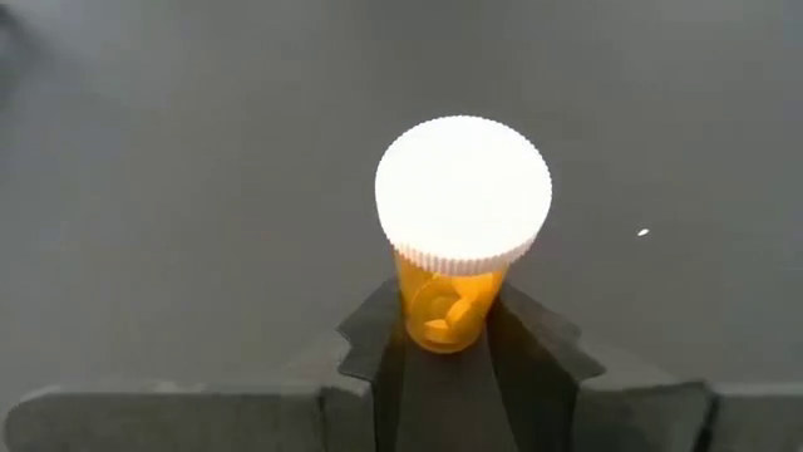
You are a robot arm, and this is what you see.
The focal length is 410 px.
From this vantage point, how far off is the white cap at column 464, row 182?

6.5 cm

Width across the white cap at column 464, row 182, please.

2.8 cm

